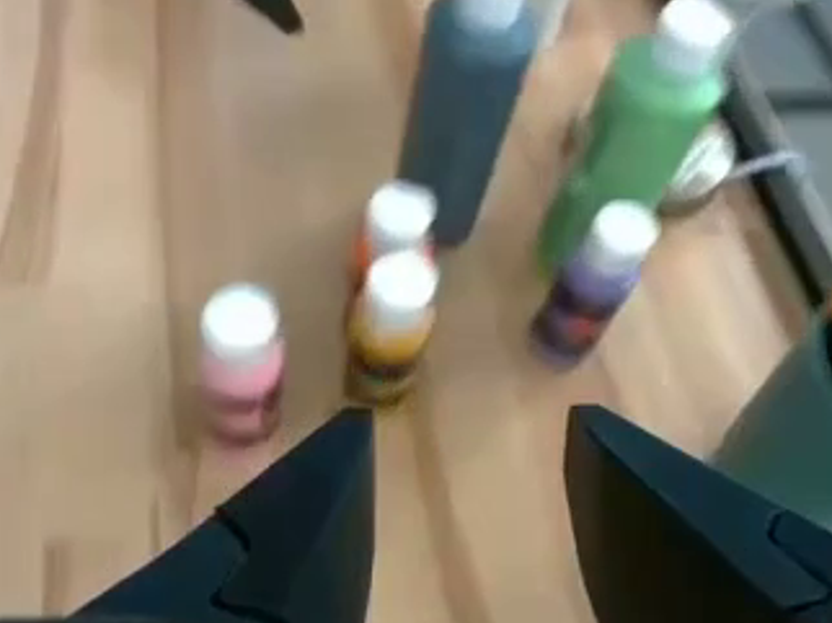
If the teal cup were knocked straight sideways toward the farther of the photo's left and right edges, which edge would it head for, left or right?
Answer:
left
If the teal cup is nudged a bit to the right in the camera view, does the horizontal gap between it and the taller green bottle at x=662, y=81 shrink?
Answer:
no
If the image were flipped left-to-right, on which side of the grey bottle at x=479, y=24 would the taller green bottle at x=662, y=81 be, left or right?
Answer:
left
